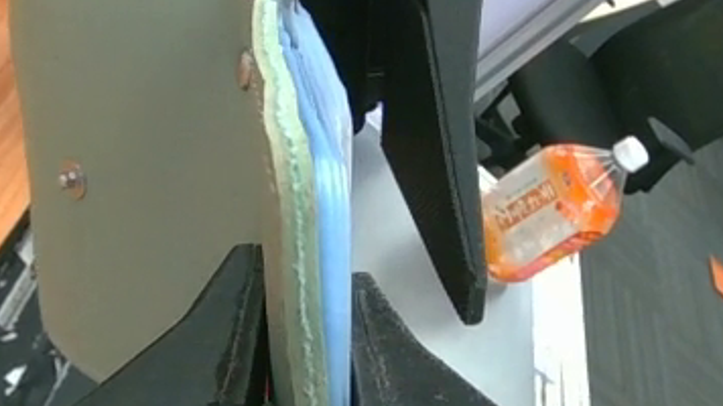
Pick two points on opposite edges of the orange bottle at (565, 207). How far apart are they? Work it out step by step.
Real size ≈ 10.3 cm
Edges: (535, 154), (586, 244)
Size in the image = √((586 - 535)² + (244 - 154)²) = 103 px
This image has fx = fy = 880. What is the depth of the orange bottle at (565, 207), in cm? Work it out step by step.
Distance from the camera = focal length × real size / size in the image = 880 × 10.3 / 103 = 88.0 cm
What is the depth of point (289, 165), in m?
0.107
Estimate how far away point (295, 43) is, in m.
0.129
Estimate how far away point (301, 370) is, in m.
0.102
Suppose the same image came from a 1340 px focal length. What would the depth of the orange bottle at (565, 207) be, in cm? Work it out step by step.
Distance from the camera = focal length × real size / size in the image = 1340 × 10.3 / 103 = 134.0 cm
